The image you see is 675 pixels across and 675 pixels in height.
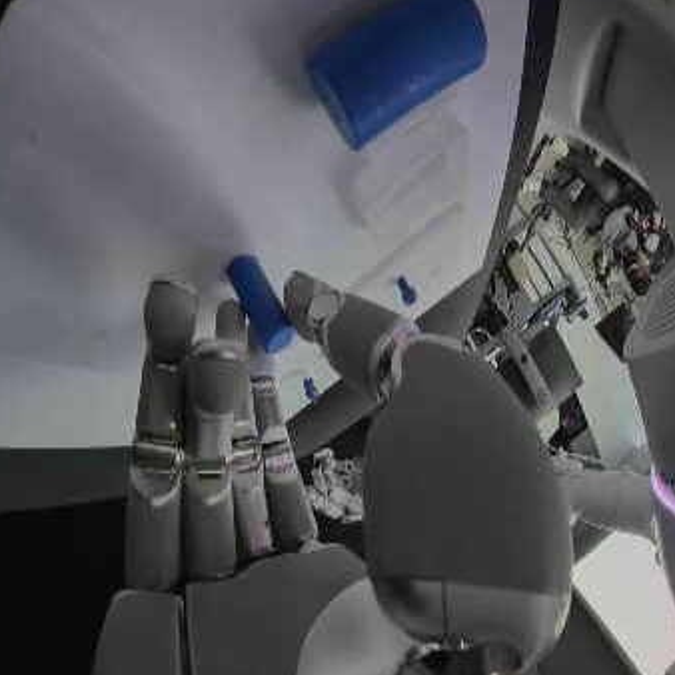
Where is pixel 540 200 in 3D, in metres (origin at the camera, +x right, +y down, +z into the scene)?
(1.771, -1.030, 1.923)

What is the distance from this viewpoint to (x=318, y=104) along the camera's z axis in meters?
0.10

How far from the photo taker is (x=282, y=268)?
0.16 m

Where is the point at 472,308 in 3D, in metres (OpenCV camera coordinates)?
(0.256, -0.050, 0.480)

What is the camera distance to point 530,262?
8.065 ft

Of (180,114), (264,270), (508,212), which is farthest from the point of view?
(508,212)

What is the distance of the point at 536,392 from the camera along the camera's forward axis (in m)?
1.08

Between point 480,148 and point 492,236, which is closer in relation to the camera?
point 480,148

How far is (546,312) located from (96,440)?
5.647 ft

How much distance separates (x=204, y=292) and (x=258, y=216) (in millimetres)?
44

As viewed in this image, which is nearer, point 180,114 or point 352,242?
point 180,114

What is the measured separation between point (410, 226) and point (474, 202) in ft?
0.23

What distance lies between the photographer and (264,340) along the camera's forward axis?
107 mm

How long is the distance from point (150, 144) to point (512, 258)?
1513 mm

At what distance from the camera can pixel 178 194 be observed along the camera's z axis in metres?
0.09

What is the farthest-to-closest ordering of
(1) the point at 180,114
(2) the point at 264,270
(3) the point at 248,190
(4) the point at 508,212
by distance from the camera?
1. (4) the point at 508,212
2. (2) the point at 264,270
3. (3) the point at 248,190
4. (1) the point at 180,114

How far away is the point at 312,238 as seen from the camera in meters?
0.15

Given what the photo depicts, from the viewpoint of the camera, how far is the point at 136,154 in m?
0.07

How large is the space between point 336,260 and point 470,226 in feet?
0.46

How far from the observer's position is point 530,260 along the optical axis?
2.47 m

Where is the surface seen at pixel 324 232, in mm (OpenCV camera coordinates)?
(-7, -49, 154)

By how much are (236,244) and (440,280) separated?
0.23 m

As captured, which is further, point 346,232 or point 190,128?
point 346,232
